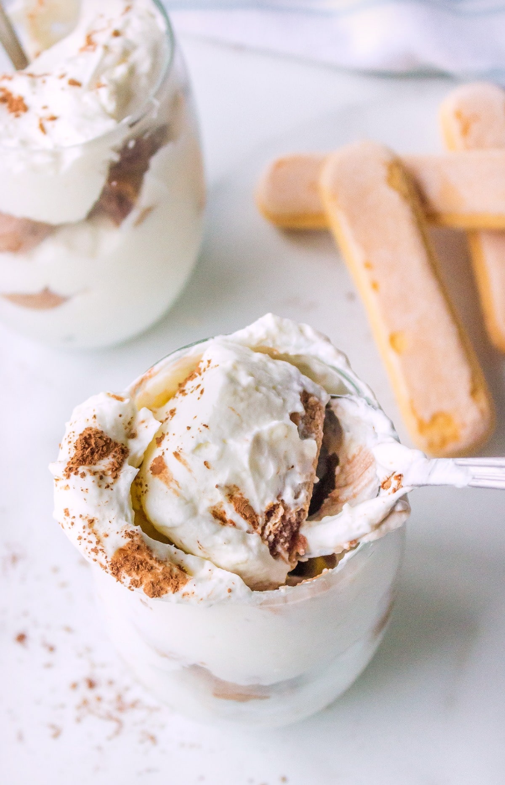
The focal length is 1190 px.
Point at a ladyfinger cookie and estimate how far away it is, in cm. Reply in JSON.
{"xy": [407, 300], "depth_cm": 39.6}
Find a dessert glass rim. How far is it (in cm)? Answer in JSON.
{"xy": [324, 575], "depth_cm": 26.7}
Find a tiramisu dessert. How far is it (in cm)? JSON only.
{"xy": [240, 522], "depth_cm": 27.5}
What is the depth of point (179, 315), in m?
0.438
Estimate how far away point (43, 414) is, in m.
0.424
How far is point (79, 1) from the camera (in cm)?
38.7
